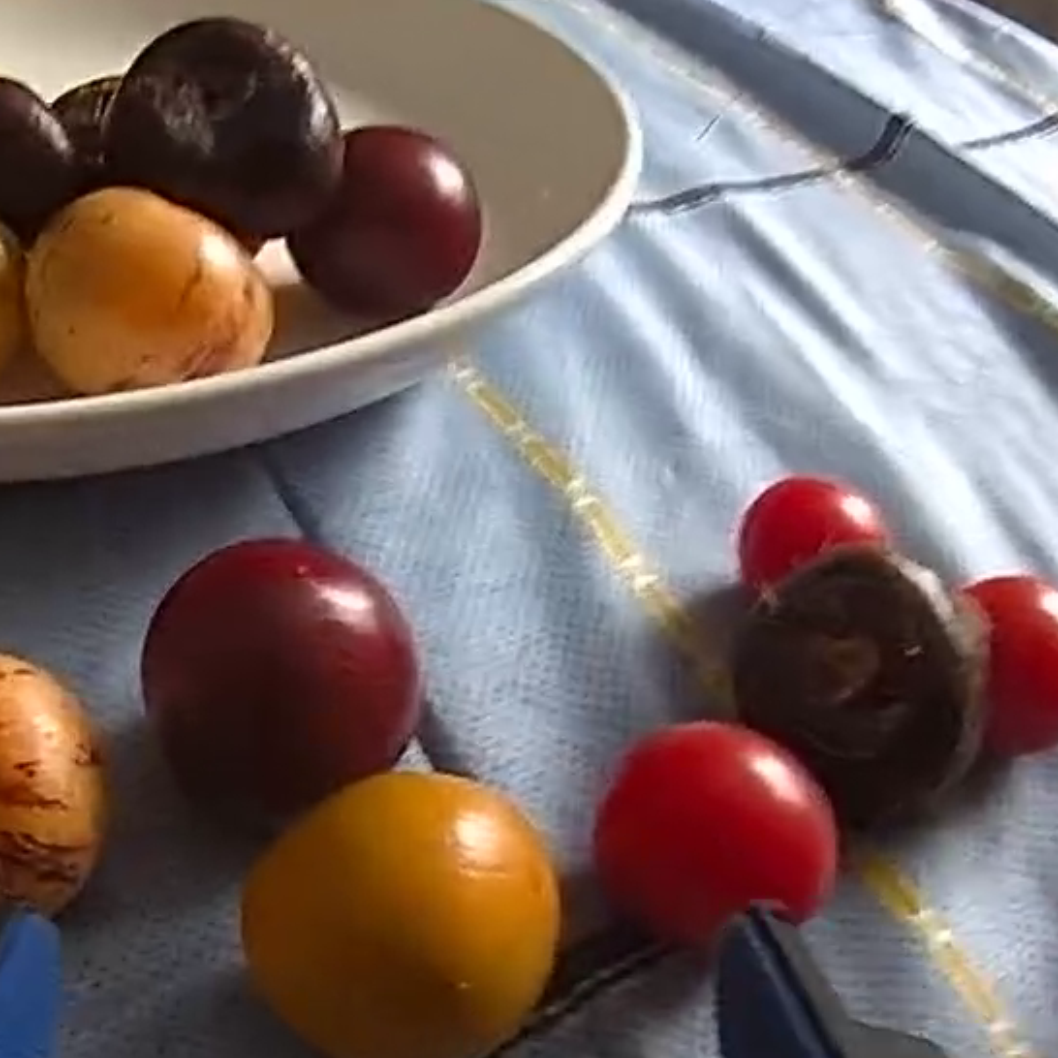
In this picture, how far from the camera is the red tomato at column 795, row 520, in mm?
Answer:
189 mm
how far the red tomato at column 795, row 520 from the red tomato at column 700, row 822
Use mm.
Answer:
68 mm
